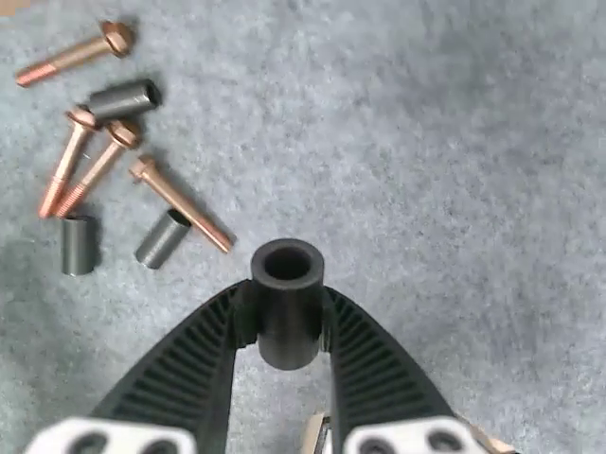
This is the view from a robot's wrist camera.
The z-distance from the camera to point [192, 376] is 9.1 centimetres.
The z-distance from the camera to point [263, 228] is 25.8 centimetres.
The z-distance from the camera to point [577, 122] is 23.3 centimetres.
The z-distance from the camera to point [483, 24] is 22.9 centimetres.
